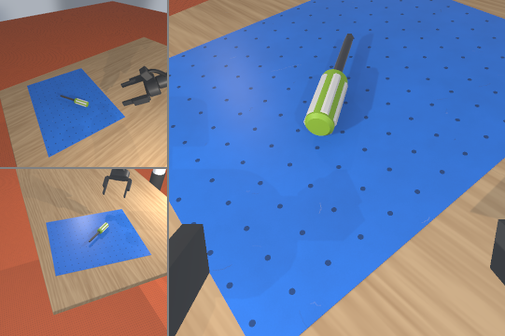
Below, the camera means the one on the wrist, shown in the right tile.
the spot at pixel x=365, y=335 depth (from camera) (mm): 176
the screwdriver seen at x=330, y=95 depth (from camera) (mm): 267
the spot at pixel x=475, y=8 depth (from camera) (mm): 410
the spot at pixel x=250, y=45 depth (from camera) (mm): 377
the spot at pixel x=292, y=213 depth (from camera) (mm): 226
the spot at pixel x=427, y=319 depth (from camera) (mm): 180
